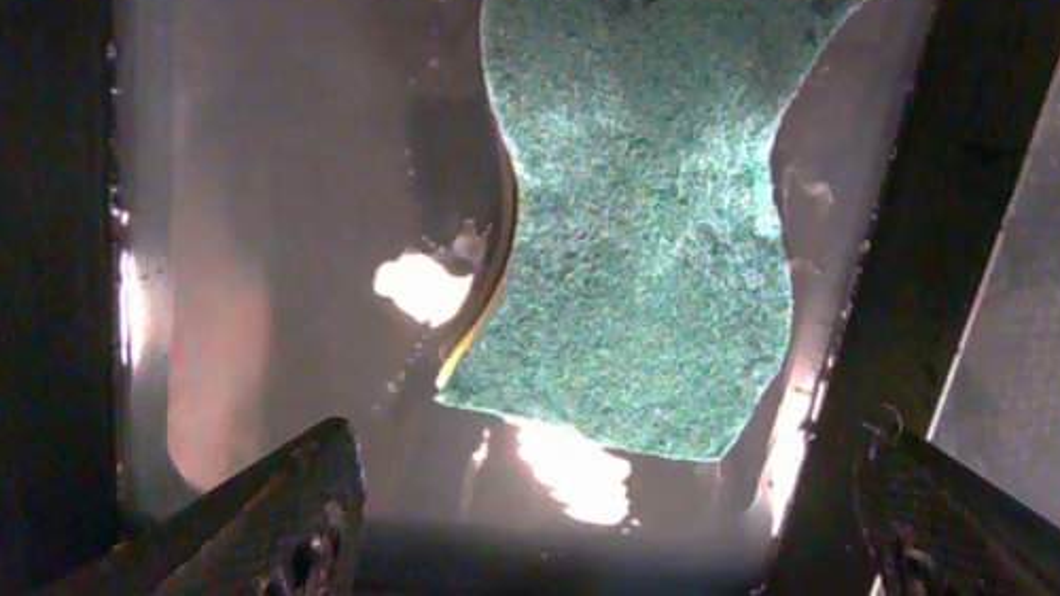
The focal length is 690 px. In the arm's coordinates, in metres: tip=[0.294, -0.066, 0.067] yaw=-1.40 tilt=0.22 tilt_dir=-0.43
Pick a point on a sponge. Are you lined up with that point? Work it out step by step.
Sponge: at (639, 151)
Going straight down, the gripper lands at: (577, 307)
Gap right in the image ≈ 0.013 m
Gap up in the image ≈ 0.033 m
Image right, in the arm's axes = (cos(yaw), sin(yaw)) = (cos(-1.40), sin(-1.40)) = (0.170, -0.985)
Image up, in the arm's axes = (-sin(yaw), cos(yaw)) = (0.985, 0.170)
Move = gap right × image right + gap up × image up = 0.013 × (0.170, -0.985) + 0.033 × (0.985, 0.170) = (0.035, -0.007) m
Goal = tip + move = (0.294, -0.066) + (0.035, -0.007) = (0.329, -0.073) m
Distance to move = √(0.035² + (-0.007)²) = 0.036 m
Lined up (within 0.02 m)? 0.036 ≥ 0.02, so no
